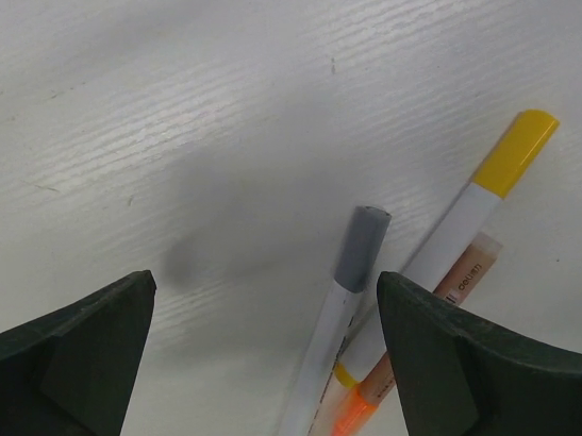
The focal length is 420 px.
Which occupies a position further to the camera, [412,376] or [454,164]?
[454,164]

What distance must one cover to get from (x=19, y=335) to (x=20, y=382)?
0.017m

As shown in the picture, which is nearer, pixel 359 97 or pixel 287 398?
pixel 359 97

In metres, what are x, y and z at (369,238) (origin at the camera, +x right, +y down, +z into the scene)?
(0.028, 0.008, 0.151)

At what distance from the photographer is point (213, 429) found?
0.582 ft

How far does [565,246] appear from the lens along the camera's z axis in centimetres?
15.6

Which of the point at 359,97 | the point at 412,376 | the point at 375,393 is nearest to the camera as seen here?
the point at 412,376

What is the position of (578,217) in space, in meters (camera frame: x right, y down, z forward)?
(0.105, 0.000, 0.153)

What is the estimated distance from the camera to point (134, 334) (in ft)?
0.421

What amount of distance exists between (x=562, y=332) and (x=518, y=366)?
0.415 ft

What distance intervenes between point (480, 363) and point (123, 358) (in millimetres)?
96

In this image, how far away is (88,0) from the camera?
13.5 centimetres

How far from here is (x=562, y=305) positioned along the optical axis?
6.39 inches

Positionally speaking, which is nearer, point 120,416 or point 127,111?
point 120,416

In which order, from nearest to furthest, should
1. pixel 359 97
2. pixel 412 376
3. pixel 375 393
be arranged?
pixel 412 376
pixel 359 97
pixel 375 393

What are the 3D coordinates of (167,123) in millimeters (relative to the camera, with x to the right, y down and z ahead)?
(-43, -33, 145)

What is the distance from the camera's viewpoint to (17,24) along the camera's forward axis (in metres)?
0.136

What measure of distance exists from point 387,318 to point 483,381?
6.6cm

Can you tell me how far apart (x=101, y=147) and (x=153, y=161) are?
0.74 inches

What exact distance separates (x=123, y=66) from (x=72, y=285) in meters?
0.085

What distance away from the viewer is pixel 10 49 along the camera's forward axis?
0.453 ft

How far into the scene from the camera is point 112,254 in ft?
0.514

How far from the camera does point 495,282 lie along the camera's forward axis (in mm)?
160
